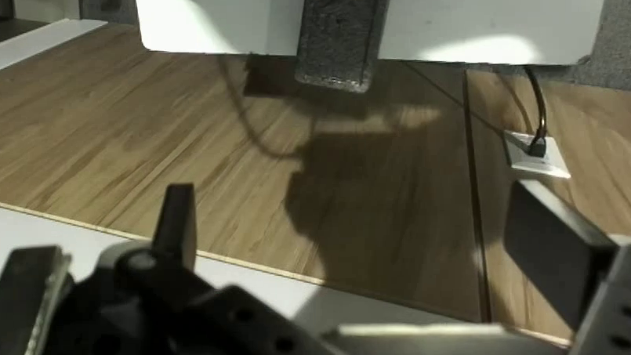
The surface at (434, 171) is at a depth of 34.2 inches.
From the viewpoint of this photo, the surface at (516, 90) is 47.6 inches away.
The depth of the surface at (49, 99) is 38.3 inches.
